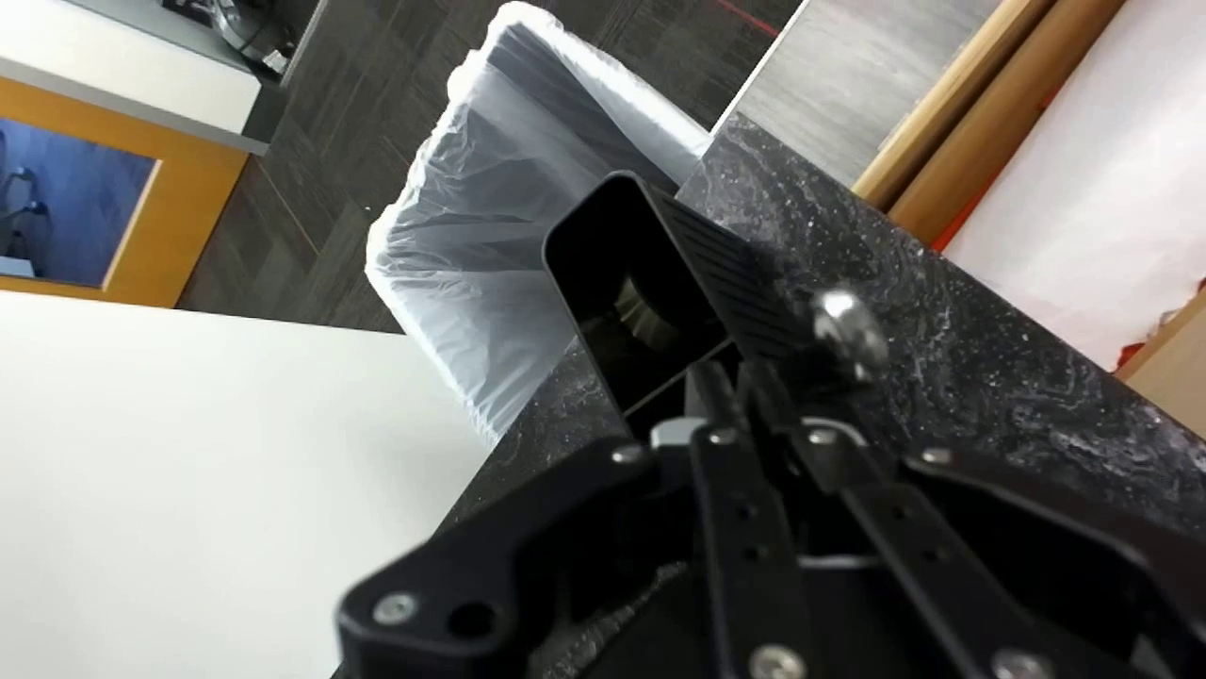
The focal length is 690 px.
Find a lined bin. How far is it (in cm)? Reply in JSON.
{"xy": [458, 222], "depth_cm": 85.4}
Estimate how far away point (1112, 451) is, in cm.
28.1
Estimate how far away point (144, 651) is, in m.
0.57
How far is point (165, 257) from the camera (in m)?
2.64
